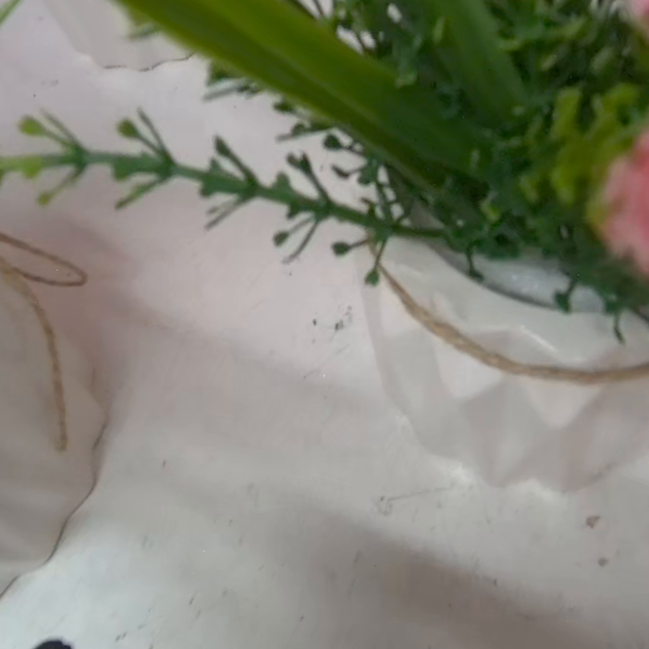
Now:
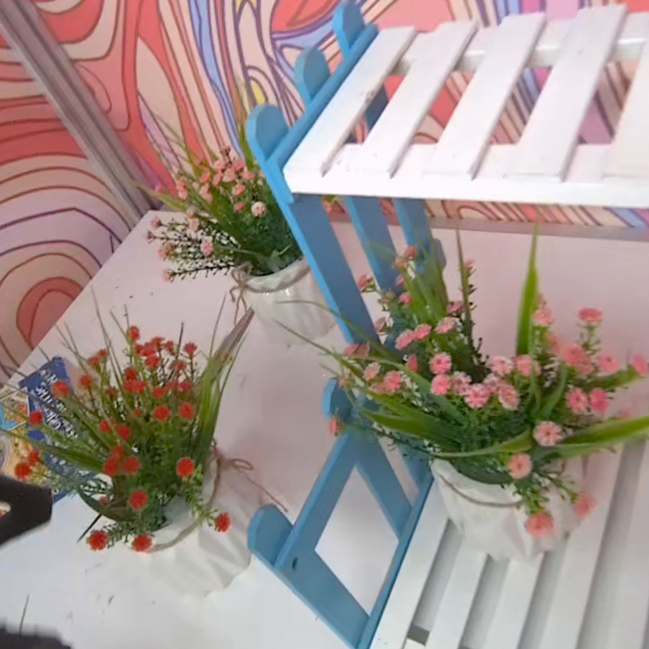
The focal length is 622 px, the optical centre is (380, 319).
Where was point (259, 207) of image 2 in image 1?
out of view
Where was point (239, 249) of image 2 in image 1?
out of view
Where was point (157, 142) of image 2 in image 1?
out of view
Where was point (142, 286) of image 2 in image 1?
out of view
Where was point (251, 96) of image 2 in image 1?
out of view
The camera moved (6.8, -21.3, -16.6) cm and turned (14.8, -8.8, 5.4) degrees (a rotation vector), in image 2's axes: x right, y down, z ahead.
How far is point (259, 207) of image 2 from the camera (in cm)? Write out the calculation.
Match in image 1: out of view, so can't triangulate
Estimated depth ≈ 48.9 cm
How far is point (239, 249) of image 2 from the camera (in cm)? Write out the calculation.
Match in image 1: out of view, so can't triangulate
Estimated depth ≈ 52.6 cm
